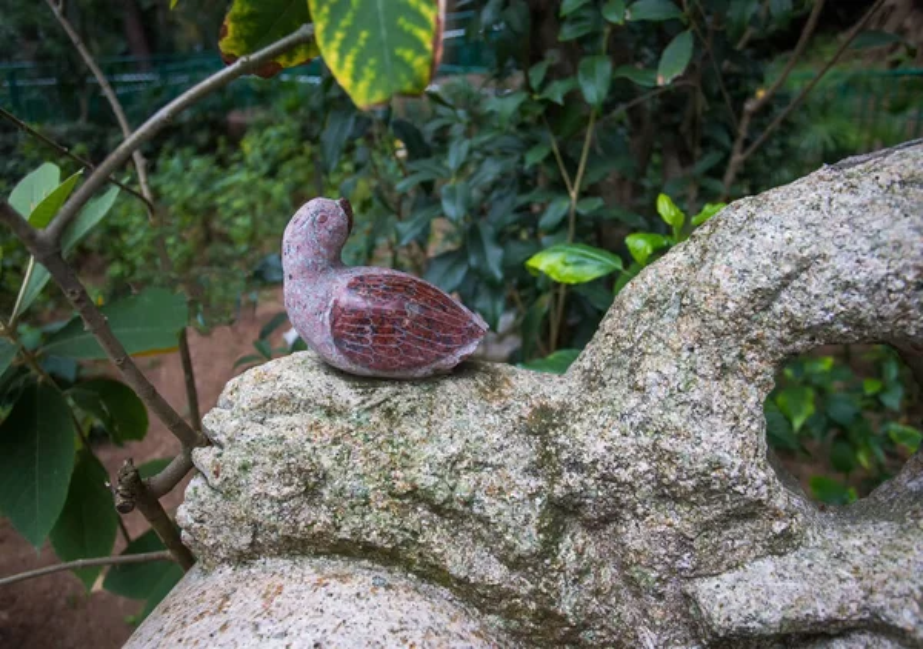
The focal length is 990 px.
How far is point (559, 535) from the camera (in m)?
0.541
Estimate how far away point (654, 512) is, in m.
0.528
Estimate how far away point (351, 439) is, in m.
0.551
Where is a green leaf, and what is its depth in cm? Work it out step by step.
Location: (128, 326)
Edges: (42, 349), (185, 309)
Size in pixels = sqrt((185 - 42)**2 + (349 - 309)**2) = 148 px
True size ~ 9.8 cm
Depth = focal length * true size / size in pixels = 990 * 9.8 / 148 = 65.6 cm
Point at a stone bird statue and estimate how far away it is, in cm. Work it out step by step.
Location: (368, 305)
Edges: (282, 243), (454, 365)
Size in pixels = sqrt((454 - 282)**2 + (365 - 243)**2) = 211 px
True size ~ 12.0 cm
Depth = focal length * true size / size in pixels = 990 * 12.0 / 211 = 56.3 cm
